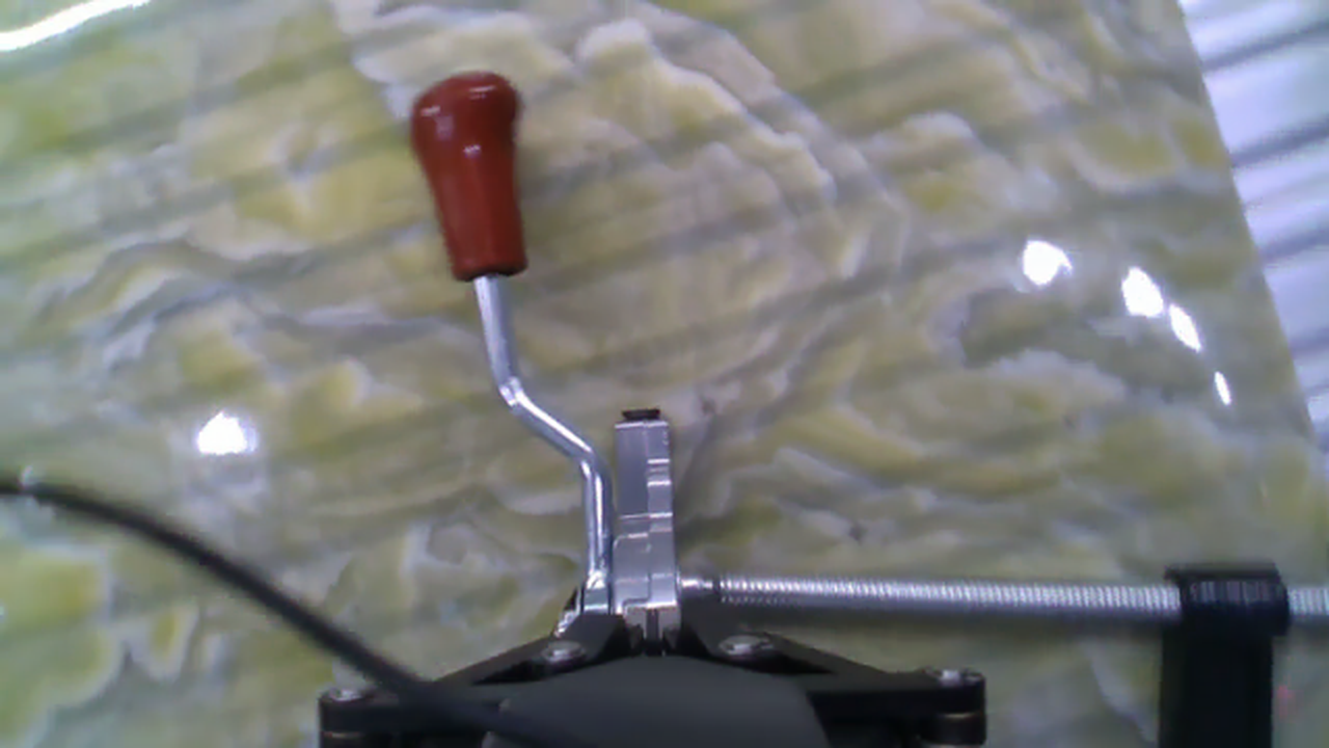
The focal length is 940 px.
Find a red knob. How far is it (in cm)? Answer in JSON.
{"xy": [464, 117], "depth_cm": 34.4}
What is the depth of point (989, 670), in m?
0.39
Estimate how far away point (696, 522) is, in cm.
39.8
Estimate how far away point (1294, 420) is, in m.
0.39
